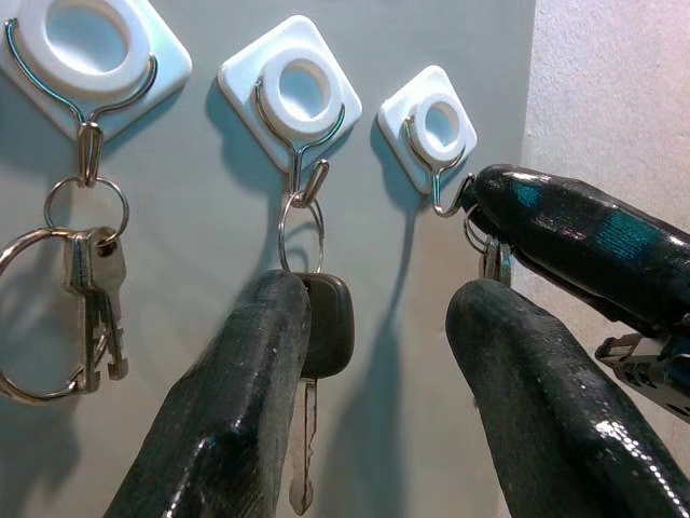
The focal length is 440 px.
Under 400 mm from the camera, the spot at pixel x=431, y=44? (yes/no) Yes.
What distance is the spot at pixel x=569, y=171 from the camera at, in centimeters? 25.9
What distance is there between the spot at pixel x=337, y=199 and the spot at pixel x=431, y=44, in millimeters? 80
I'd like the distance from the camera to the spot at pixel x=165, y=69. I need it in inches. 4.9
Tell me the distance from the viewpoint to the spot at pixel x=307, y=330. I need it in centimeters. 9.5
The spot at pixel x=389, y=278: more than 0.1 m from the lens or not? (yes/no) Yes.
